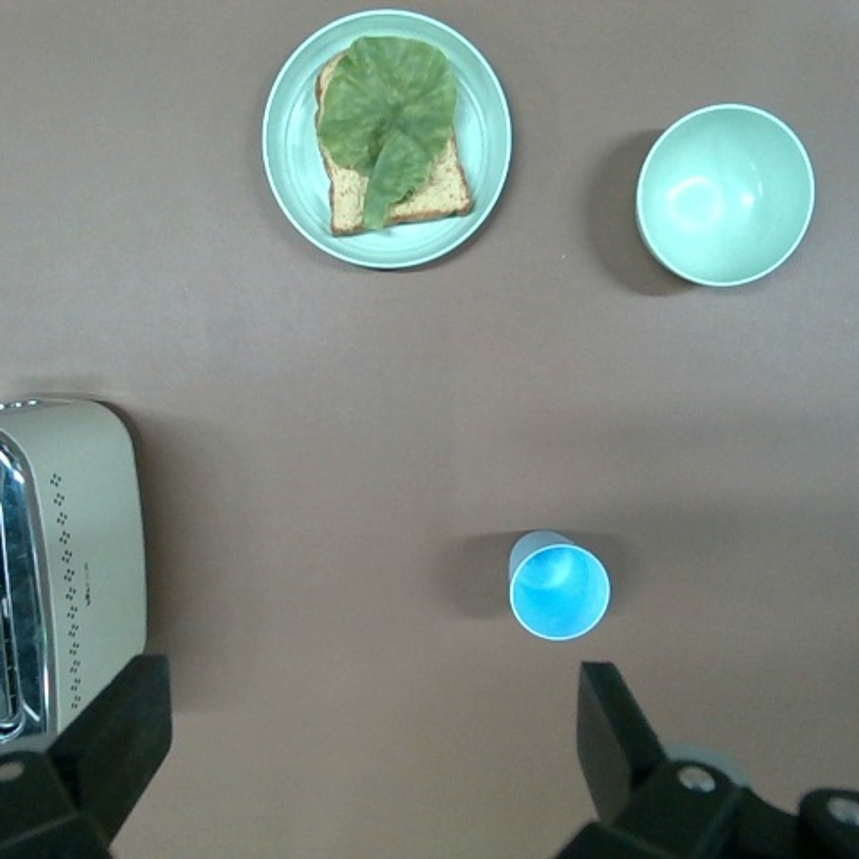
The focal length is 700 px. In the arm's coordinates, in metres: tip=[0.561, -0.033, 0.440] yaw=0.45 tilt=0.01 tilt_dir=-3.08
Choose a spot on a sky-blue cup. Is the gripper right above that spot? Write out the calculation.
Sky-blue cup: pixel (561, 586)
Spot straight below the gripper: (412, 465)
Offset right in the image ≈ 0.124 m
Offset up in the image ≈ -0.102 m
Image right, in the arm's axes = (cos(yaw), sin(yaw)) = (cos(0.45), sin(0.45)) = (0.900, 0.435)
Image up, in the arm's axes = (-sin(yaw), cos(yaw)) = (-0.435, 0.900)
Move = offset right × image right + offset up × image up = 0.124 × (0.900, 0.435) + (-0.102) × (-0.435, 0.900) = (0.156, -0.038) m
Goal = tip + move = (0.561, -0.033) + (0.156, -0.038) = (0.717, -0.071) m
Length of the move = √(0.156² + (-0.038)²) = 0.161 m
Lined up (within 0.02 m)? 0.161 ≥ 0.02, so no
